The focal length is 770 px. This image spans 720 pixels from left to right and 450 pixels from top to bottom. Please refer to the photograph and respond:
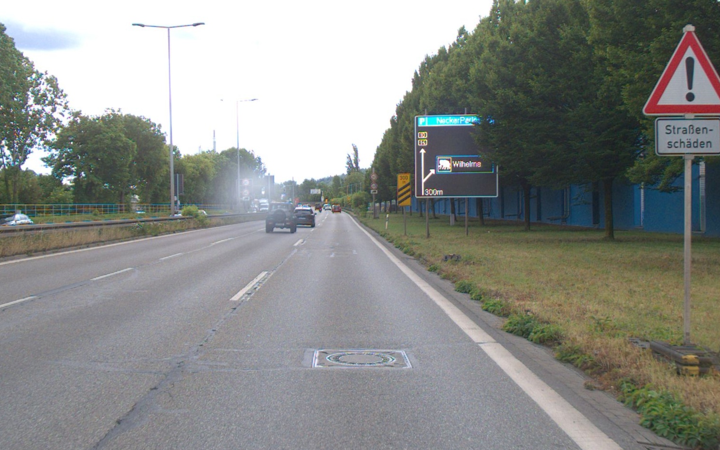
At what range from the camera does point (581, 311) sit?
1049cm

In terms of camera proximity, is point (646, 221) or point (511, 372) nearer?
point (511, 372)

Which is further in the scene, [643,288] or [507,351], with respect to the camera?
[643,288]

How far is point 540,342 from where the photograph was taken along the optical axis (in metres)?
9.11

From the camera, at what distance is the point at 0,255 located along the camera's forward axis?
20289mm

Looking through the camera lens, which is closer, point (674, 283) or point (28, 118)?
point (674, 283)

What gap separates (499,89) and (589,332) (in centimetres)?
2009

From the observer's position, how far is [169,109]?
4436 cm

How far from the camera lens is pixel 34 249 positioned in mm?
22772

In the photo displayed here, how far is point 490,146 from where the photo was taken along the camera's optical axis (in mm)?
34261

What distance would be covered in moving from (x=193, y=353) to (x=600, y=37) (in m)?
13.3

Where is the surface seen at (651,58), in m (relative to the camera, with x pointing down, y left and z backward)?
(-3.26, -5.99, -15.76)

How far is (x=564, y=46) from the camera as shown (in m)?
26.3

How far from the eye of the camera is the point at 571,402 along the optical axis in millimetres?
6145

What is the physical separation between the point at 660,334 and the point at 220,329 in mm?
5049

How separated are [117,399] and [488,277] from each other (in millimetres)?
10306

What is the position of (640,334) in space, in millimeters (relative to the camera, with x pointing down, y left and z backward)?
(1141, -3087, -8510)

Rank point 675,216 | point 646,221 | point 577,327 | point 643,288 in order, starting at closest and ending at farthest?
point 577,327, point 643,288, point 675,216, point 646,221

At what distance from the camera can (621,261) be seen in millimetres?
18392

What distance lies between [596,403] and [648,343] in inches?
58.6

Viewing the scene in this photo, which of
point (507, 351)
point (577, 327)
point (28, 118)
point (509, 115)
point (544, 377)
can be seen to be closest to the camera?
point (544, 377)

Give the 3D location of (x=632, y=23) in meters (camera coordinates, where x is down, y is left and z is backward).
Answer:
(-4.14, -5.86, -16.51)

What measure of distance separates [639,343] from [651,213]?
32291 mm
